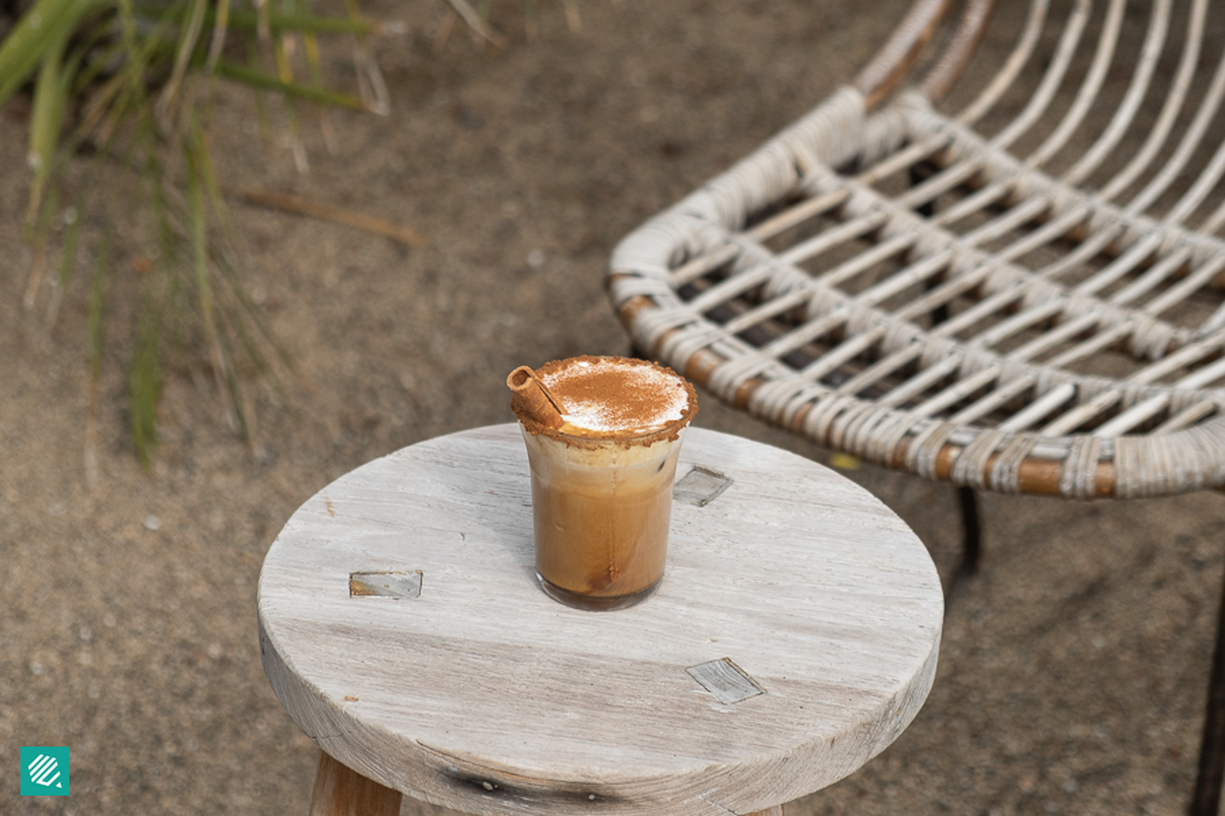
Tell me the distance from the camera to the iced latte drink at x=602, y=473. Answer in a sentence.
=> Relative to the camera, the iced latte drink at x=602, y=473 sits at a depth of 86.8 centimetres.
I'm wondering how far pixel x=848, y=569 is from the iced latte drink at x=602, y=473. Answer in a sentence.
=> The 3D distance between the iced latte drink at x=602, y=473 and pixel x=848, y=569 comes to 15.3 centimetres.
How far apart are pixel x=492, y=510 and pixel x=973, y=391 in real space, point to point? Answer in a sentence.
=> Between pixel x=492, y=510 and pixel x=973, y=391, the distance is 41.5 centimetres.
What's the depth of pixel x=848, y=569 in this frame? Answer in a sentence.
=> The range from the camera to pixel x=848, y=569 is 93.8 centimetres.
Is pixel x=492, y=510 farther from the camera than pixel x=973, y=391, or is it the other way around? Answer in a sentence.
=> For pixel x=492, y=510 versus pixel x=973, y=391, the deeper object is pixel x=973, y=391.
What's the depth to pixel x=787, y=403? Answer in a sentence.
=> The image puts pixel x=787, y=403 at a depth of 119.8 centimetres.
